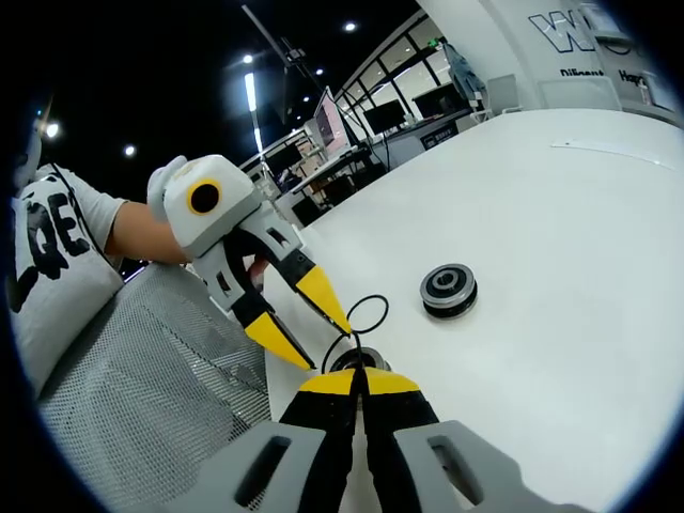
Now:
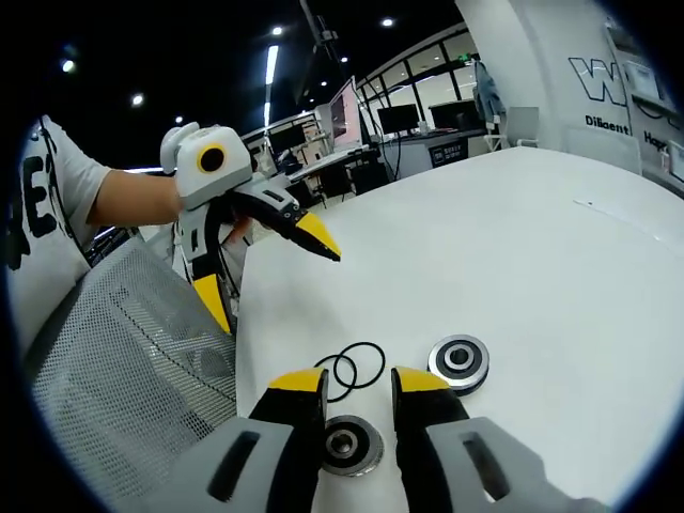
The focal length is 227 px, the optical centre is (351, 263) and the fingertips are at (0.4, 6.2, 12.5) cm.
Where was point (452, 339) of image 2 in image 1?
[439, 269]
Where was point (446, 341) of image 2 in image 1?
[433, 272]
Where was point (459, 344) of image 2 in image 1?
[444, 271]
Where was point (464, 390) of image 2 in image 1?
[453, 308]
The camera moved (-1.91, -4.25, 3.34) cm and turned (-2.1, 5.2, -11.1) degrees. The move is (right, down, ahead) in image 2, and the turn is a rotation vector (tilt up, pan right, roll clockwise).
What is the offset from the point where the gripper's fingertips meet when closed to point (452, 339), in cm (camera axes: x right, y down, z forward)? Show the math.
Same point in image 1: (439, 269)
Lens distortion: too large to triangulate
Depth by eye: about 14.0 cm
Right of the camera: about 7.0 cm
Down from the camera: about 5.3 cm
Offset = (right, down, depth) - fingertips = (7.0, 5.3, 14.0) - (0.4, 6.2, 12.5) = (6.6, -0.9, 1.5) cm
Between the fingers? no
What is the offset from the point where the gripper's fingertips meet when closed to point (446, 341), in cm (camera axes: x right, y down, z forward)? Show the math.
Same point in image 1: (433, 272)
Lens distortion: too large to triangulate
Depth by eye: about 14.1 cm
Right of the camera: about 6.6 cm
Down from the camera: about 5.4 cm
Offset = (right, down, depth) - fingertips = (6.6, 5.4, 14.1) - (0.4, 6.2, 12.5) = (6.2, -0.8, 1.6) cm
Between the fingers? no
